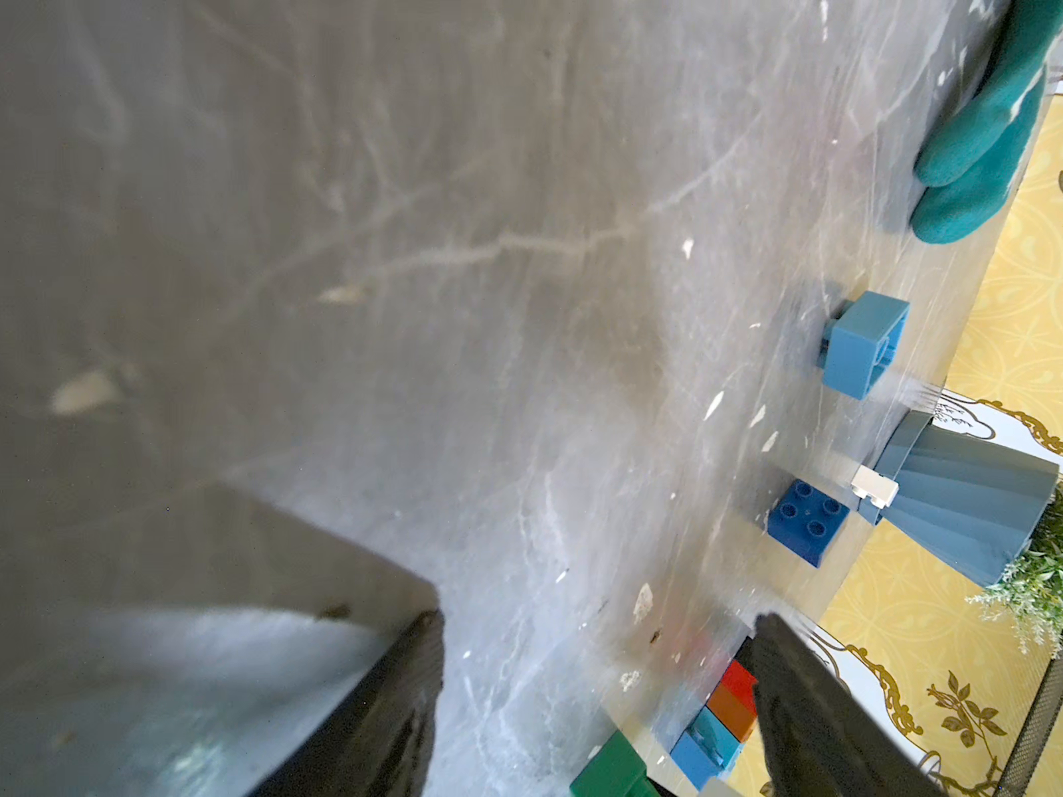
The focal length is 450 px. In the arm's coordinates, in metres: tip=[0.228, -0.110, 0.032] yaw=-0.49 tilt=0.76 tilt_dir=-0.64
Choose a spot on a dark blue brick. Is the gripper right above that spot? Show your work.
Dark blue brick: at (806, 518)
Spot straight below the gripper: (522, 561)
Gap right in the image ≈ 0.172 m
Gap up in the image ≈ -0.101 m (as if seen from straight overhead; perspective puts the point's pixel above the landing spot)
Image right, in the arm's axes = (cos(yaw), sin(yaw)) = (cos(-0.49), sin(-0.49)) = (0.882, -0.471)
Image up, in the arm's axes = (-sin(yaw), cos(yaw)) = (0.471, 0.882)
Move = gap right · image right + gap up · image up = 0.172 · (0.882, -0.471) + (-0.101) · (0.471, 0.882) = (0.104, -0.170) m
Target = tip + move = (0.228, -0.110) + (0.104, -0.170) = (0.332, -0.280) m
Distance to move = √(0.104² + (-0.170)²) = 0.199 m
Lined up (within 0.02 m)? 0.199 ≥ 0.02, so no
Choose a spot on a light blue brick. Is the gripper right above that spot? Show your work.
Light blue brick: at (862, 345)
Spot straight below the gripper: (522, 561)
Gap right in the image ≈ 0.161 m
Gap up in the image ≈ 0.006 m
Image right, in the arm's axes = (cos(yaw), sin(yaw)) = (cos(-0.49), sin(-0.49)) = (0.882, -0.471)
Image up, in the arm's axes = (-sin(yaw), cos(yaw)) = (0.471, 0.882)
Move = gap right · image right + gap up · image up = 0.161 · (0.882, -0.471) + 0.006 · (0.471, 0.882) = (0.145, -0.071) m
Target = tip + move = (0.228, -0.110) + (0.145, -0.071) = (0.373, -0.181) m
Distance to move = √(0.145² + (-0.071)²) = 0.161 m
Lined up (within 0.02 m)? 0.161 ≥ 0.02, so no
